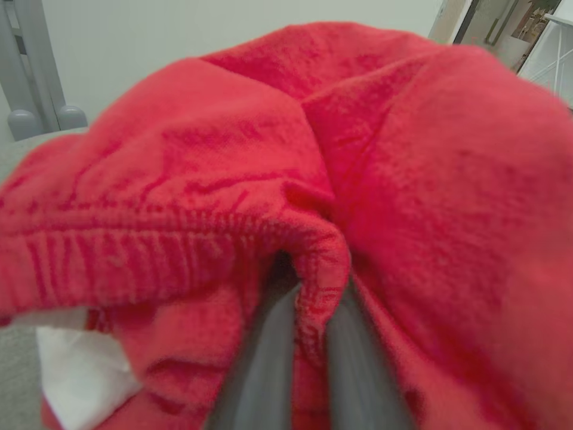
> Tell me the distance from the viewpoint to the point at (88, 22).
17.4 inches
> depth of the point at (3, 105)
17.7 inches
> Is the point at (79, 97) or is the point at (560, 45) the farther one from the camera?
the point at (560, 45)
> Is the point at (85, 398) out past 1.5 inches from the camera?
yes
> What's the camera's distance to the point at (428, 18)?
31.8 inches
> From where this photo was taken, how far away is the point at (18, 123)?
18.5 inches
